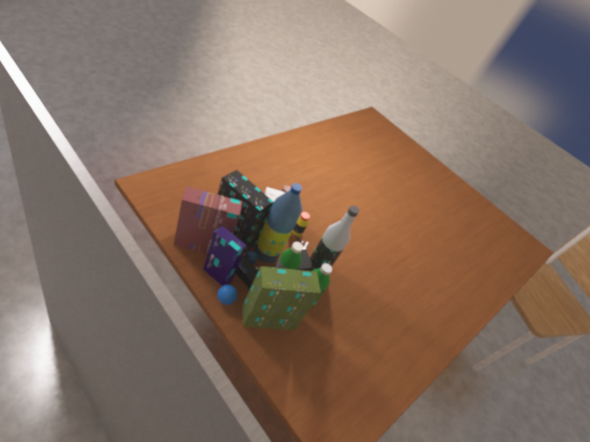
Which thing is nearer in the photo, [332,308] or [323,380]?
[323,380]

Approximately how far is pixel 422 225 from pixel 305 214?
581mm

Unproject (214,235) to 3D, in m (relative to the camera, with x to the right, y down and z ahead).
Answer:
(-0.225, 0.041, 1.125)

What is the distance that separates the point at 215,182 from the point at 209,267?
0.409m

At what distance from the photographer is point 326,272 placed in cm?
117.3

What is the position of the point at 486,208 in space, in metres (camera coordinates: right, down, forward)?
(0.873, -0.058, 1.982)

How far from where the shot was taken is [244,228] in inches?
50.17

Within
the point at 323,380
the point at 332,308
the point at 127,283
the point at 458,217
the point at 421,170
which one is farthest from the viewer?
the point at 421,170

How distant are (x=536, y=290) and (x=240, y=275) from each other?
1692 mm

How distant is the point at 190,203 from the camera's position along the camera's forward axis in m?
1.131

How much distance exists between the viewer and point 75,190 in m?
0.694

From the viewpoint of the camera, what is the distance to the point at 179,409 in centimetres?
66.6

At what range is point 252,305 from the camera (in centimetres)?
109.5

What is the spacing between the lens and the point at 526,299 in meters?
2.146

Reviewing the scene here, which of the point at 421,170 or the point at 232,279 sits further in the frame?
the point at 421,170

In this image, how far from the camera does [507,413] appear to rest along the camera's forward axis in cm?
222.4

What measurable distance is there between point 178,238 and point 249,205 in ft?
0.812
